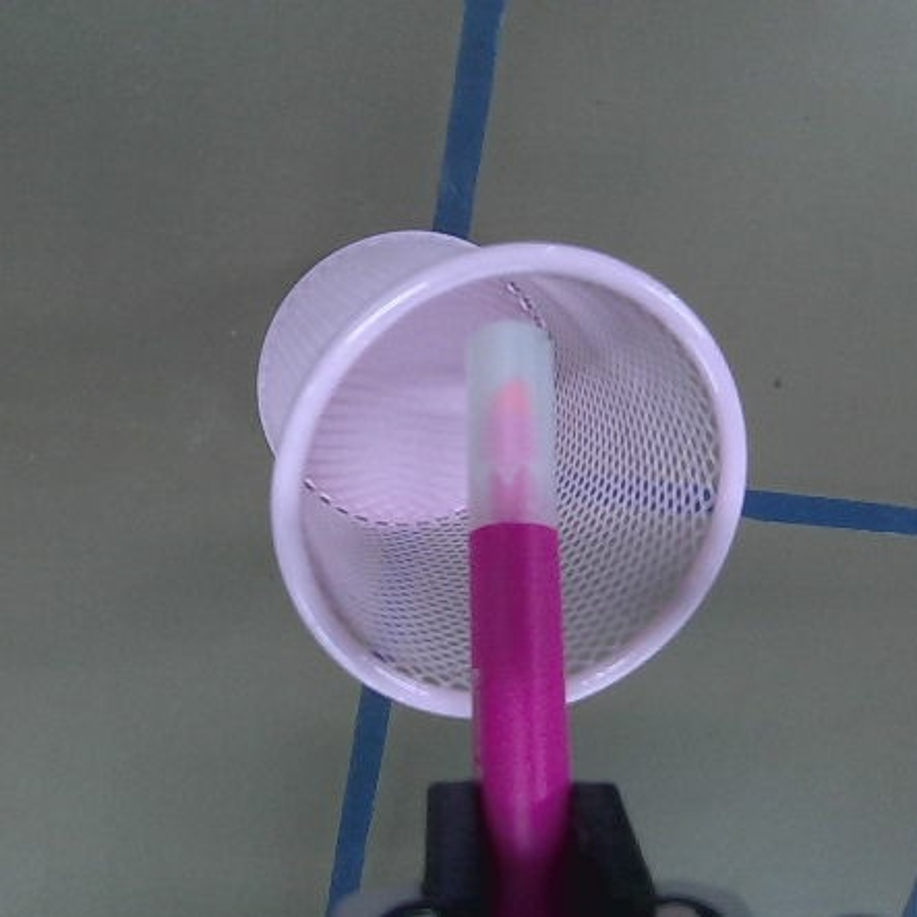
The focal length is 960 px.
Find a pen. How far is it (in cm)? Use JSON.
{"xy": [520, 601], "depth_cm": 15.7}
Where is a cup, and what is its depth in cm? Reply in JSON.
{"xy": [704, 444], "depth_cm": 18.6}
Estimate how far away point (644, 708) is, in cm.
32.0
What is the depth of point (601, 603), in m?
0.204
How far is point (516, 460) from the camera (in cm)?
16.7
